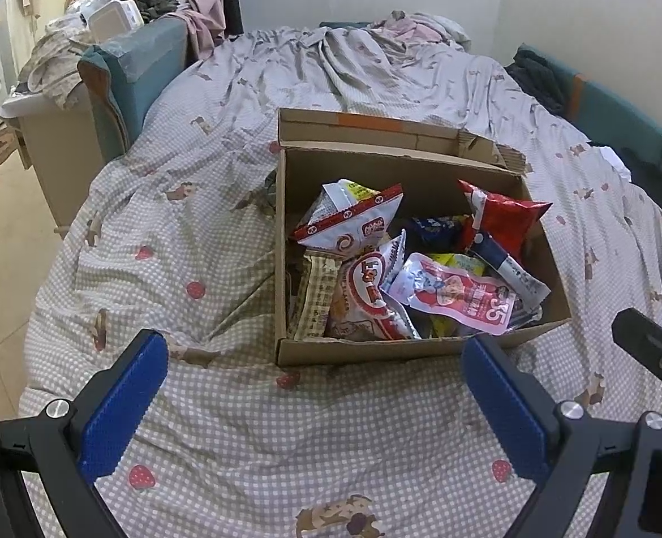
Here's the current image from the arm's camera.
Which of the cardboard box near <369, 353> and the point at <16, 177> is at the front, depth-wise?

the cardboard box near <369, 353>

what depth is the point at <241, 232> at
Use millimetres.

about 405mm

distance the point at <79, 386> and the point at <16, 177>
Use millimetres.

about 1738mm

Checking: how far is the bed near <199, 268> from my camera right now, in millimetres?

about 365mm

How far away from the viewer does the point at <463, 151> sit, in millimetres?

about 493mm

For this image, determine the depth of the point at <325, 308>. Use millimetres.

about 292mm

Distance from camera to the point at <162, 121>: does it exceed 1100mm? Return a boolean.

false

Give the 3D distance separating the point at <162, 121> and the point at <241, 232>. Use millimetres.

about 289mm

